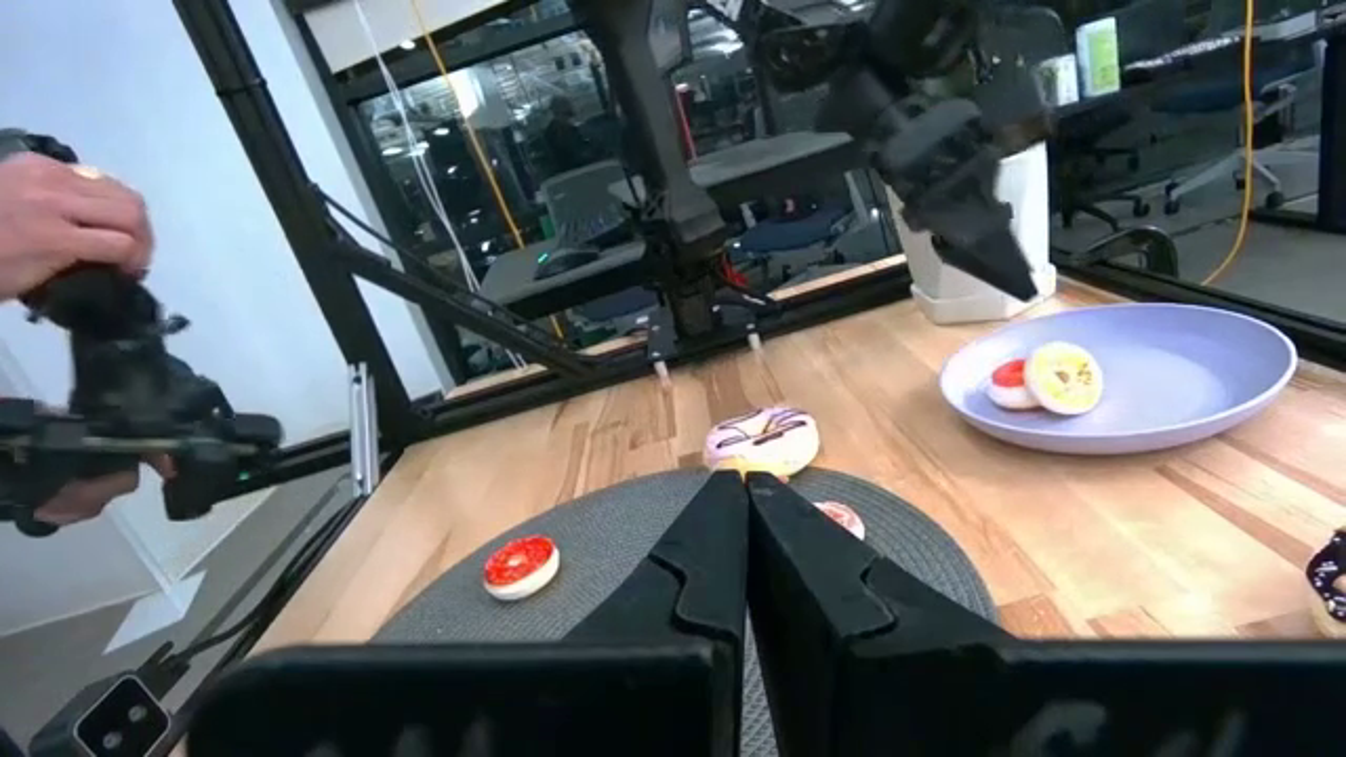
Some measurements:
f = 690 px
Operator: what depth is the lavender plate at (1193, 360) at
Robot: It's roughly 44.3 centimetres from the lens.
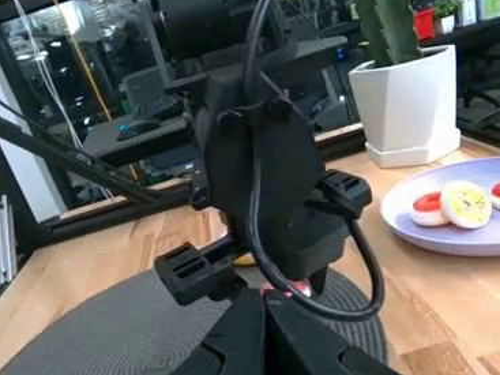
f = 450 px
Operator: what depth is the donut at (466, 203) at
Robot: It's roughly 42.4 centimetres from the lens.
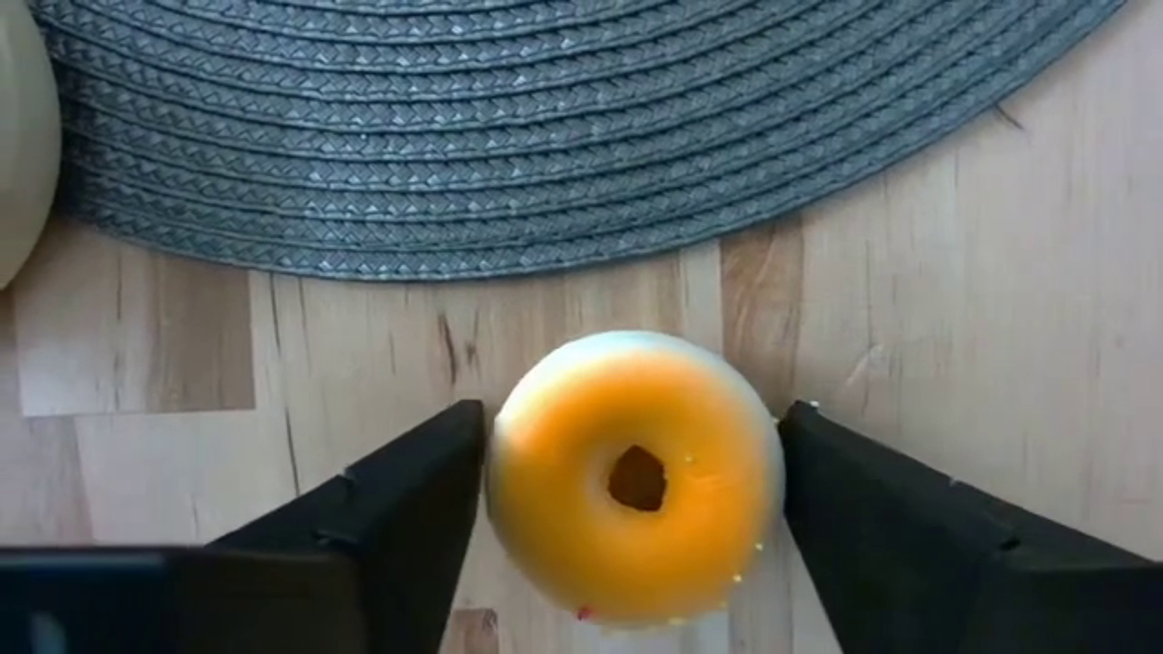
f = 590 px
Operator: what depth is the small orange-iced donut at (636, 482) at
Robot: It's roughly 9.8 centimetres from the lens.
